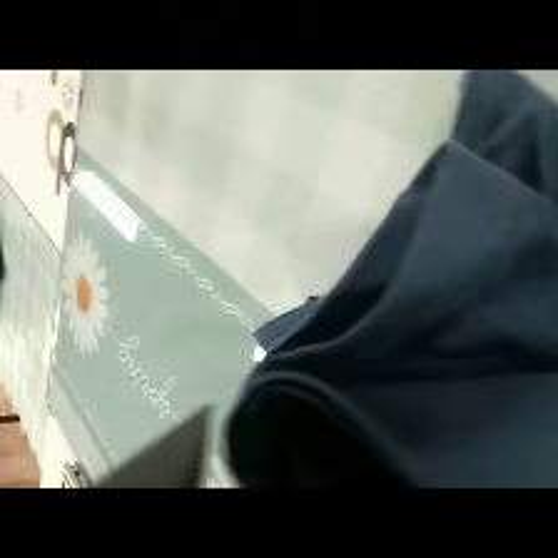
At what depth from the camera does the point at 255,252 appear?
0.358 meters

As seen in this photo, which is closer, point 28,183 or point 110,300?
point 110,300

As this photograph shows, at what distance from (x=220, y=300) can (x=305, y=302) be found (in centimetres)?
8.8

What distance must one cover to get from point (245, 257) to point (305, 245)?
5.8 cm

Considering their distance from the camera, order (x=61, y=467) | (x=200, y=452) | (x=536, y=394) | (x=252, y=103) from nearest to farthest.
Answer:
(x=200, y=452)
(x=536, y=394)
(x=252, y=103)
(x=61, y=467)

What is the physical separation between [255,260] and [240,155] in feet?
0.222

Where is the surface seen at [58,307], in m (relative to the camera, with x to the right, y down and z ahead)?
(-0.220, -0.003, 0.682)

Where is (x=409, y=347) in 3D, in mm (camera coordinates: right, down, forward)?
(75, 17, 255)

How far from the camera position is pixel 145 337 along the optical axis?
0.496 meters

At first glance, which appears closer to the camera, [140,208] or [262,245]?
[262,245]

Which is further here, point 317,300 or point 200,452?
point 317,300

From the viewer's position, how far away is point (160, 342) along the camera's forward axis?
47.2 cm

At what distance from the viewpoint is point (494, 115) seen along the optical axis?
0.231 metres

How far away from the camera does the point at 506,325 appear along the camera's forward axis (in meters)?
0.240

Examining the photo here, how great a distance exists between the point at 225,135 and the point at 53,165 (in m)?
0.350

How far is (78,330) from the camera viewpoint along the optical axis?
2.075 feet

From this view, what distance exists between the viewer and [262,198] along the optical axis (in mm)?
348

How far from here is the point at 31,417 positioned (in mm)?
828

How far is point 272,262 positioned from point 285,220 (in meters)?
0.027

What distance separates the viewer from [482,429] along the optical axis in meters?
0.240

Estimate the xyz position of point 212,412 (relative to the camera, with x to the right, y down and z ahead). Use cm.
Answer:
(-2.1, 7.4, 41.5)

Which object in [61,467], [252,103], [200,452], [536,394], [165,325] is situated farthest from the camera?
[61,467]

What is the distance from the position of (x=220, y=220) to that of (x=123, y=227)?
159 millimetres
